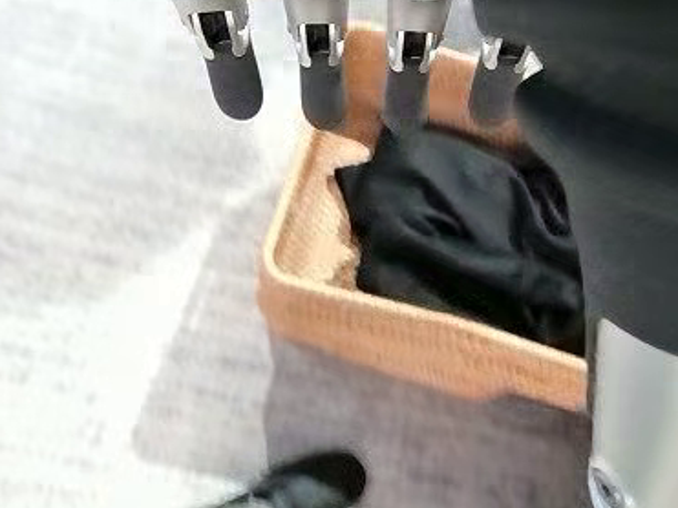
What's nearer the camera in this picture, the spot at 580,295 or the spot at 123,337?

The spot at 580,295.

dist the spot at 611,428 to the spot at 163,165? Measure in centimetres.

67.9 cm.

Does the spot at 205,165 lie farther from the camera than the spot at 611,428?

Yes.

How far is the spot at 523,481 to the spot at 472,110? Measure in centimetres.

55.5 cm.

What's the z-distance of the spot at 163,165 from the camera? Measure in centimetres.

69.3 cm.

